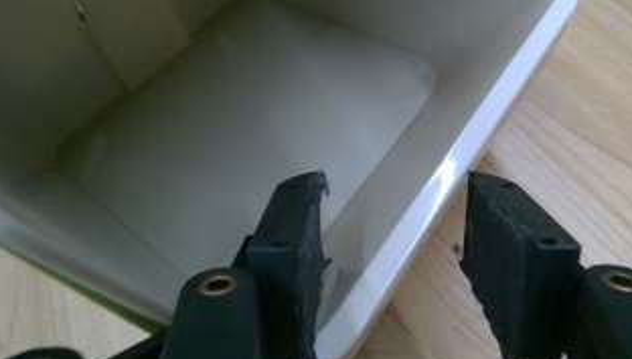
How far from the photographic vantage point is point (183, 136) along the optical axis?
0.192 m

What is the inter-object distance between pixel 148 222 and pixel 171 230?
10 millimetres

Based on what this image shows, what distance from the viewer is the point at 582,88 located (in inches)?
6.86

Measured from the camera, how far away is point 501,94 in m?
0.086

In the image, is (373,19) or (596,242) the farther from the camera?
(373,19)

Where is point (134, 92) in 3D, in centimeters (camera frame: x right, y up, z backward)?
(-8.2, 4.0, -20.8)

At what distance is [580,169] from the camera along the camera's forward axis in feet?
0.516

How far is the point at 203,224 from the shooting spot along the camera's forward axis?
6.76 inches

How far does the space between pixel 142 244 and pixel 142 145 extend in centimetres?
4.7

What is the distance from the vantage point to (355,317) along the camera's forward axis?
7.2 centimetres

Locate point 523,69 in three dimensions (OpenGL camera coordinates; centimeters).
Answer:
(4.4, 2.3, -8.9)

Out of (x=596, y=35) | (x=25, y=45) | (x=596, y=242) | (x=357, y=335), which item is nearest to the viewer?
(x=357, y=335)

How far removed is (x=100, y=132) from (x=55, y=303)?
0.073 metres

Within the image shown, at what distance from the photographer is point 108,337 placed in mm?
156

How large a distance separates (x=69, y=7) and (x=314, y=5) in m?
0.100

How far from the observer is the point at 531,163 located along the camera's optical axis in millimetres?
162

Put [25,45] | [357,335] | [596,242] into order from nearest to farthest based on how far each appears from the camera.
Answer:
1. [357,335]
2. [596,242]
3. [25,45]

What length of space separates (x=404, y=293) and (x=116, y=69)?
15.2cm

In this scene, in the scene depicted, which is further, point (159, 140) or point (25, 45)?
point (159, 140)

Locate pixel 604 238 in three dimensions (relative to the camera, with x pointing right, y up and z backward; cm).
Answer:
(10.0, -2.0, -14.4)

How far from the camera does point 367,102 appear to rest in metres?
0.185

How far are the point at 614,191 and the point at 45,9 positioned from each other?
21.5 cm

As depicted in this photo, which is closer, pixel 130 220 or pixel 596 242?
pixel 596 242
